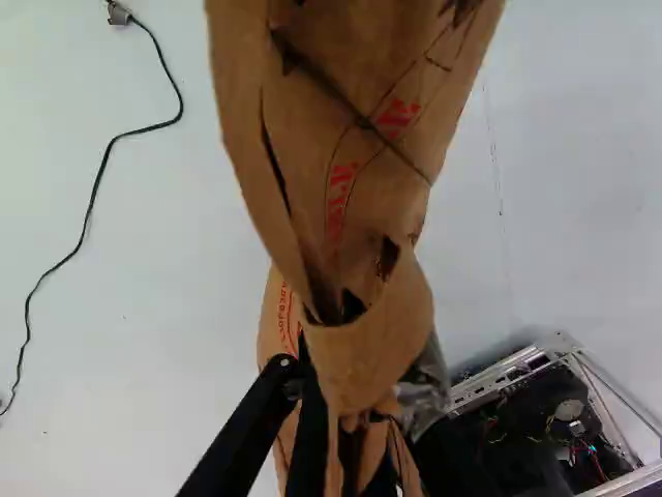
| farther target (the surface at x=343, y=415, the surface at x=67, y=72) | the surface at x=67, y=72 |
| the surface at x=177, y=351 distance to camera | 656 mm |
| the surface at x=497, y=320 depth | 561 mm |
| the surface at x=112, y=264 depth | 586 mm |
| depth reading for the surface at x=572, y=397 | 455 mm |
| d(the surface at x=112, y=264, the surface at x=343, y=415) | 736 mm |
